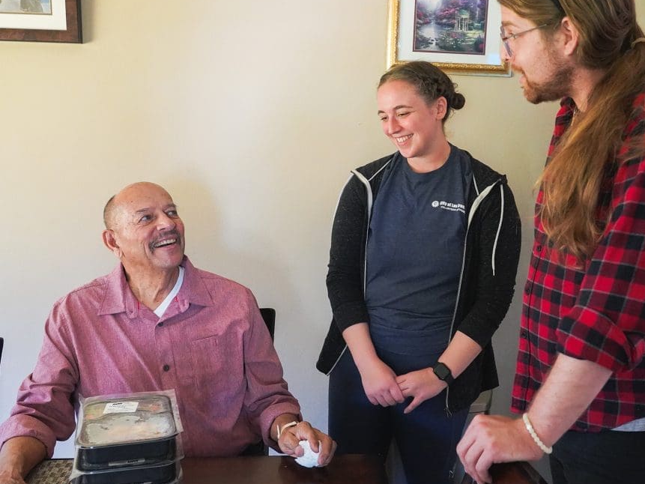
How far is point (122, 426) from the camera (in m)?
0.993
